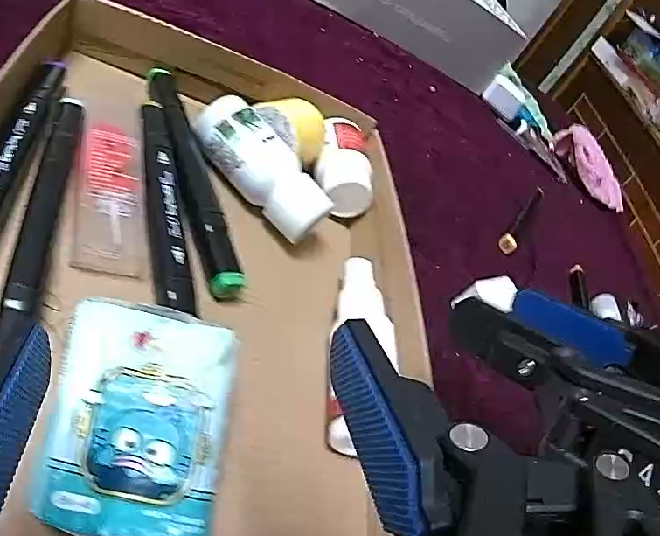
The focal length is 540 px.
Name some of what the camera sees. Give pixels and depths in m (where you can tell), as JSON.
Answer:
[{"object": "white spray bottle", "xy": [357, 312]}, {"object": "blue cartoon tissue pack", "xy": [135, 411], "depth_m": 0.148}, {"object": "shallow cardboard tray", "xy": [402, 293], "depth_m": 0.262}]

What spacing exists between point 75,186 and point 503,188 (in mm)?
414

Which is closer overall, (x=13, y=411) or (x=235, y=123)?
(x=13, y=411)

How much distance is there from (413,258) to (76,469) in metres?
0.252

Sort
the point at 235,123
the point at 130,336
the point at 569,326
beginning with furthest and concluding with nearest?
the point at 235,123 → the point at 569,326 → the point at 130,336

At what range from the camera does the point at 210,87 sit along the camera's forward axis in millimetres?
292

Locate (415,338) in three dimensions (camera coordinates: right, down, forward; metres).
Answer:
(0.040, 0.032, 0.243)

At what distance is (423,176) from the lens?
1.366 feet

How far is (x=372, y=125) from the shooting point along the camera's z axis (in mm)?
329

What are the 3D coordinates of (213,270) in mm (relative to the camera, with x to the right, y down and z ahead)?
(-48, 1, 221)

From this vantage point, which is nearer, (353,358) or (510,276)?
(353,358)

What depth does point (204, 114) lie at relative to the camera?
0.826ft

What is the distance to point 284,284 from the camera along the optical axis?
255 millimetres

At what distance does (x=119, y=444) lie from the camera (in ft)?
0.463

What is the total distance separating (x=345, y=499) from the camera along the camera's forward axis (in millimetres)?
210

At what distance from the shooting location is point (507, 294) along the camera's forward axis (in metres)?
0.343

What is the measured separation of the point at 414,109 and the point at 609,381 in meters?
0.397

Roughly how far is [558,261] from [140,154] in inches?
16.29
